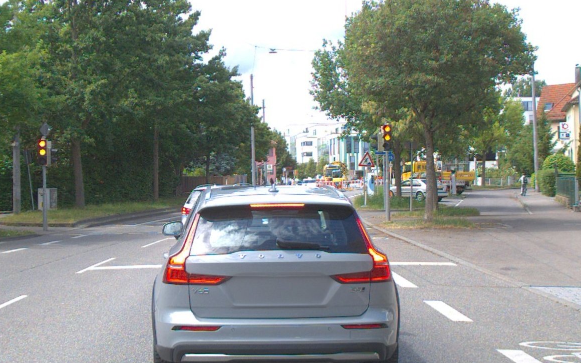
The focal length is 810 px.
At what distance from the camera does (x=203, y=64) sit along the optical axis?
160ft

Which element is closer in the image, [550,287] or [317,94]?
[550,287]

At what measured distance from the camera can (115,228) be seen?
30423mm

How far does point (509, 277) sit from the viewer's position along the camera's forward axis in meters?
13.1

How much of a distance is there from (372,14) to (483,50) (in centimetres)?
420

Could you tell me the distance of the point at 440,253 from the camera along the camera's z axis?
17.3 meters

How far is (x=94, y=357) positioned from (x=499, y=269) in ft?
28.9

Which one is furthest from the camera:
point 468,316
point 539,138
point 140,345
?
point 539,138

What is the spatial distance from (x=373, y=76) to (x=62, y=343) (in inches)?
715

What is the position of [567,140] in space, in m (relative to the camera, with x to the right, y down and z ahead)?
(26.33, -3.73, 79.45)

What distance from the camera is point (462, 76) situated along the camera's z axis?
2304cm

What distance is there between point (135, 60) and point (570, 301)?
1032 inches

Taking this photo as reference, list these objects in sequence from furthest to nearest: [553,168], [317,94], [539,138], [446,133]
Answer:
[539,138] → [553,168] → [317,94] → [446,133]

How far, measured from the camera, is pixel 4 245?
23087mm

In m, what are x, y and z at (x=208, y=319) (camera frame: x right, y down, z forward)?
(-0.55, 0.88, 5.34)

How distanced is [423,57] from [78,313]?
1552 centimetres

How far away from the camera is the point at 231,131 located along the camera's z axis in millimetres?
59089

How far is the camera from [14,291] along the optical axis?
12.4 m

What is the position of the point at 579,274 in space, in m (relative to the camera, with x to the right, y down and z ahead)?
(4.64, 1.43, 13.43)

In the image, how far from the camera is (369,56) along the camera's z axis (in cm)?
2400

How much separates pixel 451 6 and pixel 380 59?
2.71 metres

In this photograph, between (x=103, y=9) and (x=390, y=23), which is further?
(x=103, y=9)

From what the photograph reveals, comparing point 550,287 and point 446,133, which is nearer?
point 550,287
